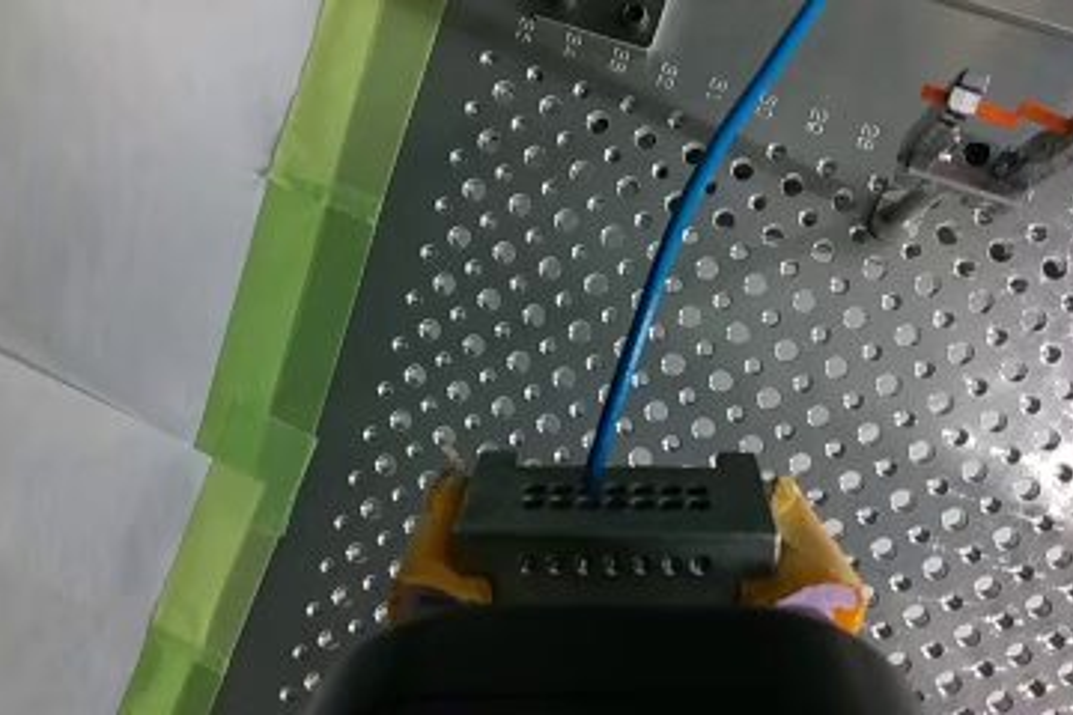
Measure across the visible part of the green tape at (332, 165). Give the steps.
Physical size ~ 5.0 cm
Edges: (225, 341), (333, 373)
Size in the image = sqrt((333 - 225)**2 + (373 - 341)**2) = 113 px
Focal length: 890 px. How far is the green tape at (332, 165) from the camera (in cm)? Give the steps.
Depth = focal length * physical size / size in the image = 890 * 5.0 / 113 = 39.4 cm
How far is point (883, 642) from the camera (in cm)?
35.0
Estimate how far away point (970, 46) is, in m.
0.332
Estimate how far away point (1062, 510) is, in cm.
33.7
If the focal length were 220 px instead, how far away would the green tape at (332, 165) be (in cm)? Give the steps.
Depth = focal length * physical size / size in the image = 220 * 5.0 / 113 = 9.7 cm
